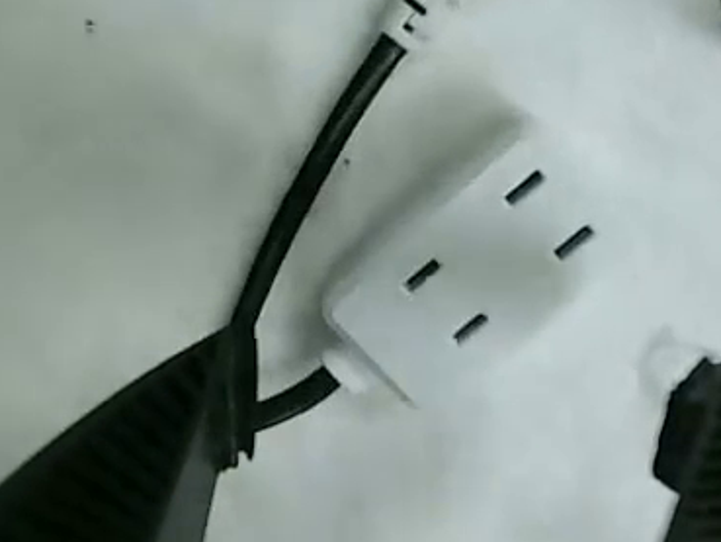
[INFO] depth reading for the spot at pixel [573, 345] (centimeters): 16.8
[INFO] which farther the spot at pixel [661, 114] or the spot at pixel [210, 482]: spot at pixel [661, 114]
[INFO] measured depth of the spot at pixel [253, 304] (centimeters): 16.5
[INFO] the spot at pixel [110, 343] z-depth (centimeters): 17.1
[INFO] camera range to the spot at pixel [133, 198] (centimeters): 16.3
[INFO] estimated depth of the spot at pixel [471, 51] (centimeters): 15.5
